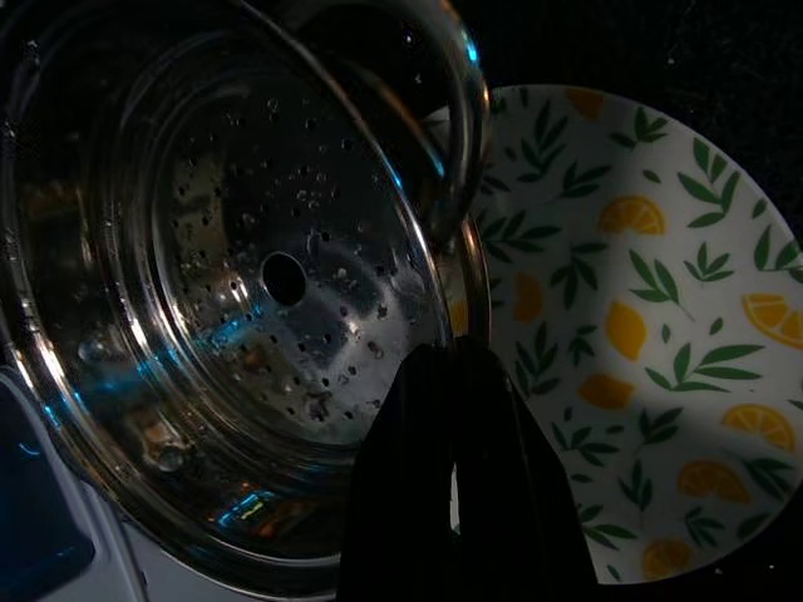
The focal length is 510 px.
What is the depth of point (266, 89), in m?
0.152
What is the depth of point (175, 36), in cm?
14.3
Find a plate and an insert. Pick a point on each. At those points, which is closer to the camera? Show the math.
Plate: at (653, 339), depth ≈ 16.2 cm
Insert: at (240, 287), depth ≈ 20.0 cm
Depths: 16.2 < 20.0
Answer: plate
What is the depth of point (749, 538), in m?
0.154
